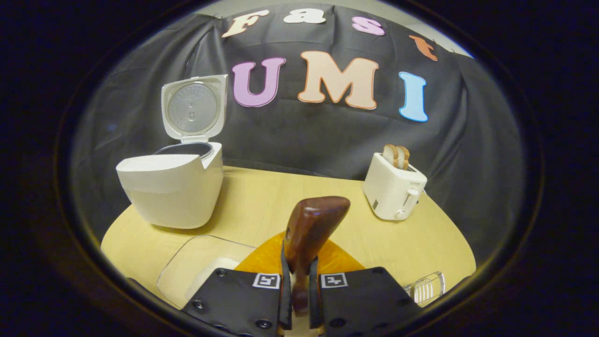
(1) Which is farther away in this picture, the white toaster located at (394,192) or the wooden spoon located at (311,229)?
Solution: The more distant is the white toaster.
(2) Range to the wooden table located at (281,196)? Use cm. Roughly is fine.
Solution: Estimated at 45 centimetres.
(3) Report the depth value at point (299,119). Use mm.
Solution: Looks like 620 millimetres.
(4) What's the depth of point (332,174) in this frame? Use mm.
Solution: I'd estimate 709 millimetres.
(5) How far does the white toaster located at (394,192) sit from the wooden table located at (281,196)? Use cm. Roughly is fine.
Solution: Roughly 33 centimetres in a straight line.
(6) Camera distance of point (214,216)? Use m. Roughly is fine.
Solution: 0.32 metres from the camera.
